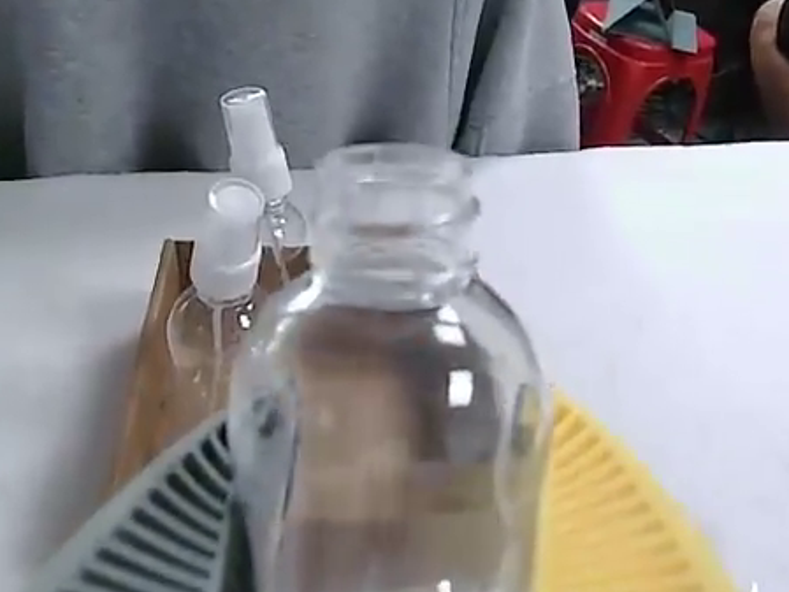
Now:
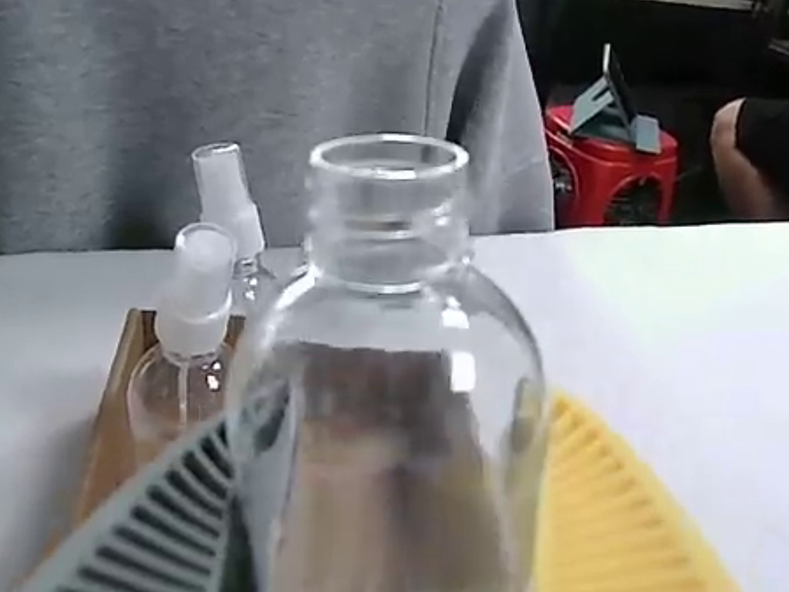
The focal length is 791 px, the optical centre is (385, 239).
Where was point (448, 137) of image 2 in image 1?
[475, 57]
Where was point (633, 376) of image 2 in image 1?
[648, 300]
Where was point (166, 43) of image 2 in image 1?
out of view
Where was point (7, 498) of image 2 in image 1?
[58, 412]
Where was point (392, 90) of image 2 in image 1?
[418, 10]
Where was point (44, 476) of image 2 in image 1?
[91, 393]
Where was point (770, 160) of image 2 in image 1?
out of view
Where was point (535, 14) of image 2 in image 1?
out of view
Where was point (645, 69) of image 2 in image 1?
out of view
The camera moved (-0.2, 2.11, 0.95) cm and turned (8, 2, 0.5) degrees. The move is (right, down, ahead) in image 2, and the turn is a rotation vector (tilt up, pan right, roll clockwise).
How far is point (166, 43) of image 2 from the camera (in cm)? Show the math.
Match in image 1: out of view, so can't triangulate
Depth ≈ 43.3 cm
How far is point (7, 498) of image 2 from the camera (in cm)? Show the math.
Match in image 1: (58, 412)
Lens distortion: small
With the camera's turn undone = (58, 412) rotated by (-8, -2, -0.5) degrees = (12, 539)
Shift in y = 539 - 498 = 41 px
Pixels from centre = 539 - 239 = 300 px
Depth = (focal length × move down - pixels from centre × move ahead) / shift = (791 × 2.11 - 300 × 0.95) / 41 = (1669.01 - 285) / 41 = 1384.01 / 41 = 33.8 cm
